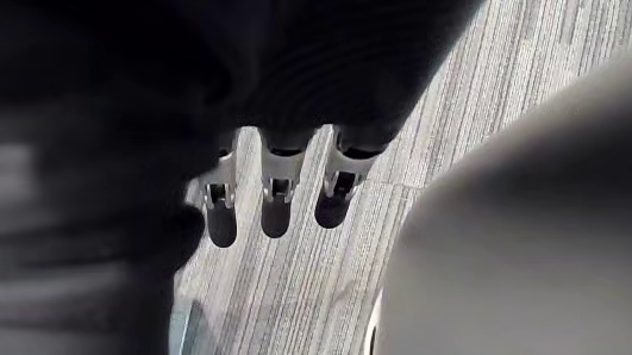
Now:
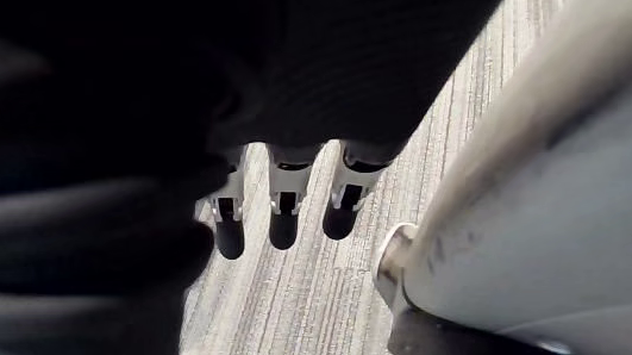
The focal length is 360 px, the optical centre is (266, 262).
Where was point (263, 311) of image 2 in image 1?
hidden
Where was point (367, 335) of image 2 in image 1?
[352, 228]
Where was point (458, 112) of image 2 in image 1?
hidden
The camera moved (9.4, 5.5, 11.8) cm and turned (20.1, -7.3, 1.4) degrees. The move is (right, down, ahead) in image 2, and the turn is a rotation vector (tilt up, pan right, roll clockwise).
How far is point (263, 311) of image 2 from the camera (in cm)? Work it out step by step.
In image 1: hidden, so can't triangulate
Depth by eye ~ 48.7 cm
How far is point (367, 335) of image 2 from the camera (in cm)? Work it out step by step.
In image 1: (352, 228)
Lens distortion: small
Corrected for the turn = (352, 228) rotated by (-20.1, 7.3, -1.4) degrees = (407, 355)
Shift in x = 407 - 367 = 40 px
Pixels from centre = 407 - 266 = 141 px
Depth = (focal length * move right - pixels from centre * move ahead) / shift = (360 * 9.4 - 141 * 11.8) / 40 = (3384 - 1663.8) / 40 = 1720.2 / 40 = 43.0 cm
